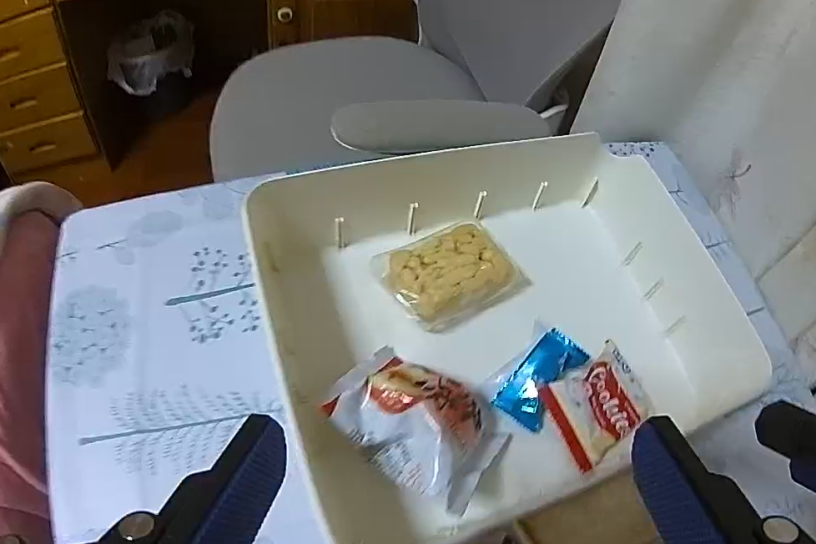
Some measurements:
Suppose the image is cut down the middle and the two halves trade places. Would the blue candy wrapper then sit in the left-hand half? yes
Taking max over x of the image's centre point and the blue candy wrapper, which would be picked, the object or the centre? the object
If this photo were printed as a transparency, would the red-and-white cookie pack appear on the right or left when viewed face-down? left
Which side of the red-and-white cookie pack, right or left from the camera's view, is farther from the red-and-white bun packet @ (411,419) for a hand to reach in? right
